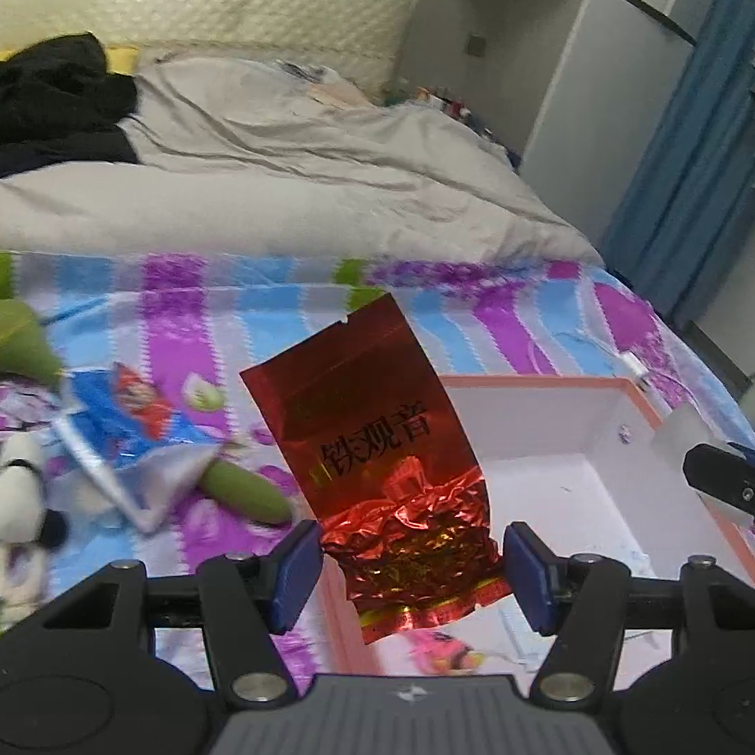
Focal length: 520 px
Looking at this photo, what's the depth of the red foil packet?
The camera is 5.8 in from the red foil packet.
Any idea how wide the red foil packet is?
Somewhere near 2.0 in.
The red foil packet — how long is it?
My estimate is 3.7 in.
